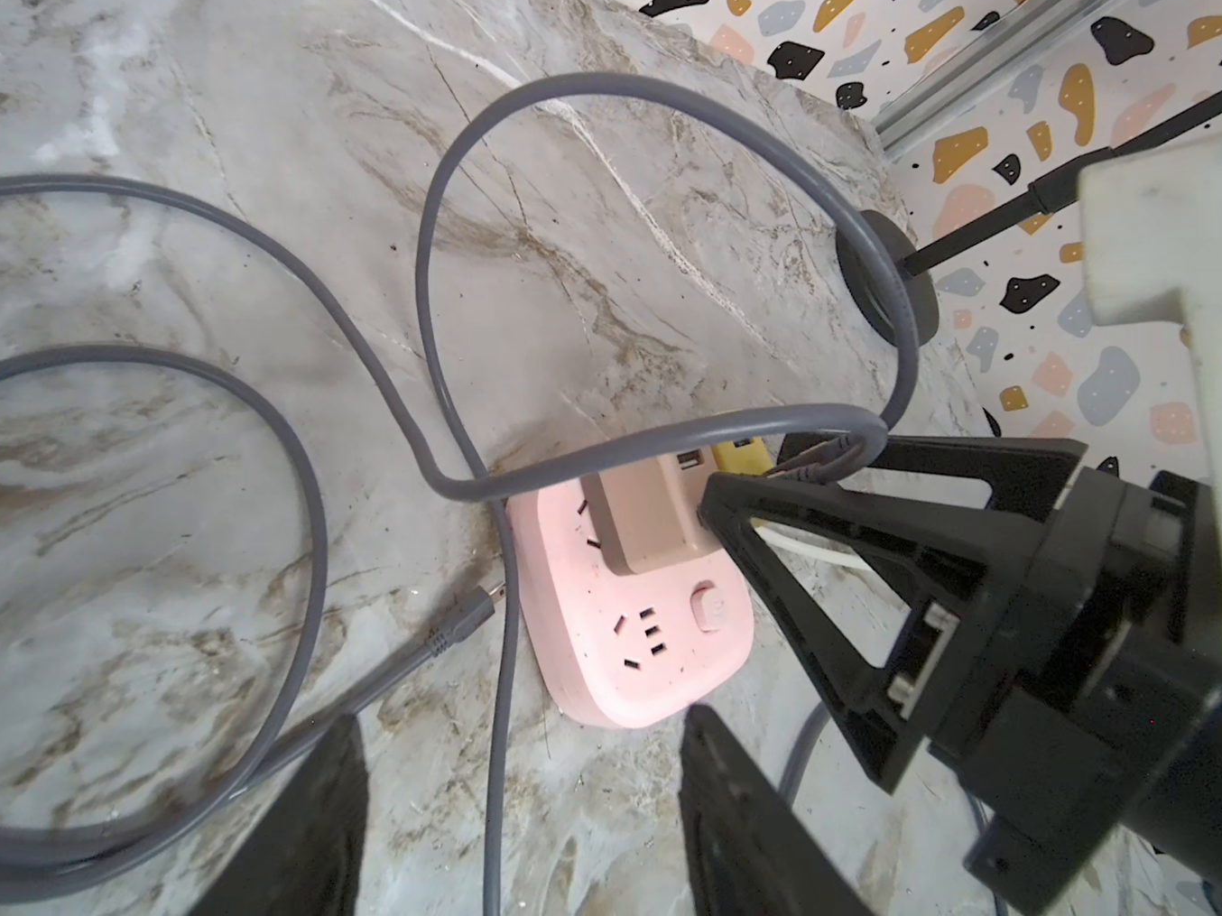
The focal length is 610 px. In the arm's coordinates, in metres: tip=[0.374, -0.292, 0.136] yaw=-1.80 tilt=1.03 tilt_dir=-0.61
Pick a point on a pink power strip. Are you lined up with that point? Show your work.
Pink power strip: at (643, 639)
Going straight down, the gripper lands at: (315, 725)
Gap right in the picture ≈ 0.108 m
Gap up in the picture ≈ 0.026 m
Picture right, in the arm's axes = (cos(yaw), sin(yaw)) = (cos(-1.80), sin(-1.80)) = (-0.227, -0.974)
Picture up, in the arm's axes = (-sin(yaw), cos(yaw)) = (0.974, -0.227)
Move = gap right · picture right + gap up · picture up = 0.108 · (-0.227, -0.974) + 0.026 · (0.974, -0.227) = (0.001, -0.111) m
Goal = tip + move = (0.374, -0.292) + (0.001, -0.111) = (0.375, -0.403) m
Distance to move = √(0.001² + (-0.111)²) = 0.111 m
Lined up (within 0.02 m)? 0.111 ≥ 0.02, so no
